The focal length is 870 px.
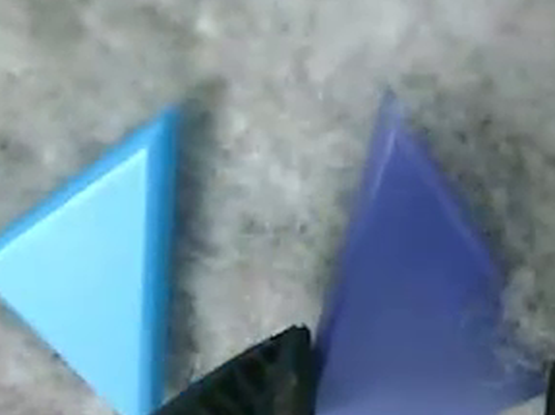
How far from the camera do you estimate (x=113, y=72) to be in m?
0.113

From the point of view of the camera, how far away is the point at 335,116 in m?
0.112

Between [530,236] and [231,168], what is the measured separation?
41 millimetres

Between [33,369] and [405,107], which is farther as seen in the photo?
[33,369]

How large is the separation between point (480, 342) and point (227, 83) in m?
0.049

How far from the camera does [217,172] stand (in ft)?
0.386

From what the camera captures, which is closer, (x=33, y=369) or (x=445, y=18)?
(x=445, y=18)

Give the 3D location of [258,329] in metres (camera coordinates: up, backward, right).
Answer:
(-0.018, -0.127, -0.003)

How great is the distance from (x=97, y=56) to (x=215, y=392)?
0.044 m

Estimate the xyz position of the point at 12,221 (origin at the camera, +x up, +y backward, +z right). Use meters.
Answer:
(-0.002, -0.123, -0.035)

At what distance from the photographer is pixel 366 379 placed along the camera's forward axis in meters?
0.120

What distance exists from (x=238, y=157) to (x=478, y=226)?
33 millimetres

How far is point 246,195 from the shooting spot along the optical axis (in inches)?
4.67

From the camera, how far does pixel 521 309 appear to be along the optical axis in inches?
4.66

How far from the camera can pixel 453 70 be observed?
106mm

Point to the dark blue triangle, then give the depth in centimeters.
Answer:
(412,302), 11.5 centimeters

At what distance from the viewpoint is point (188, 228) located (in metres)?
0.122
